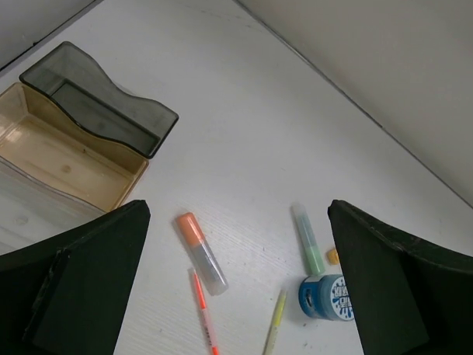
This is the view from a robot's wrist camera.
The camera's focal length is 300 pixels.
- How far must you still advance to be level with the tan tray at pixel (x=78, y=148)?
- About 18.3 centimeters
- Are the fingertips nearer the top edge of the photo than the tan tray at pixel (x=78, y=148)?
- No
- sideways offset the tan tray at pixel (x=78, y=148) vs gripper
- 21.1 centimeters left
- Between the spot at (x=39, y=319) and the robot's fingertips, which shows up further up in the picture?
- The robot's fingertips
